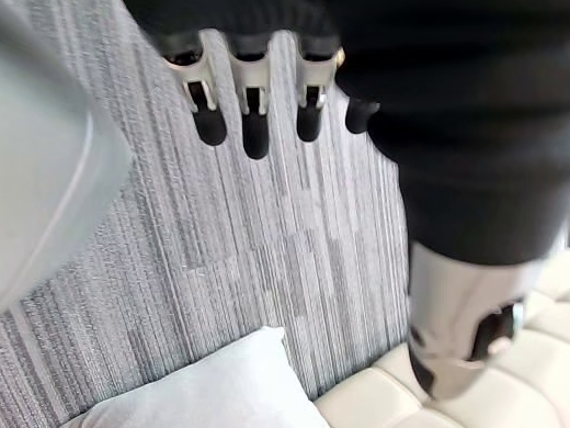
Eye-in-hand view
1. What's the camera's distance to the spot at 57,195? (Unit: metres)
0.138 metres
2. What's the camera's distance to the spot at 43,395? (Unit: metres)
0.504 metres
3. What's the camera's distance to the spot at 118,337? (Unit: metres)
0.548 metres
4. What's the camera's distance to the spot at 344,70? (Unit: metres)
0.069 metres
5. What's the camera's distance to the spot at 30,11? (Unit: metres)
0.431 metres
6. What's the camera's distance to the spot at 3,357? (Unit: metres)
0.473 metres
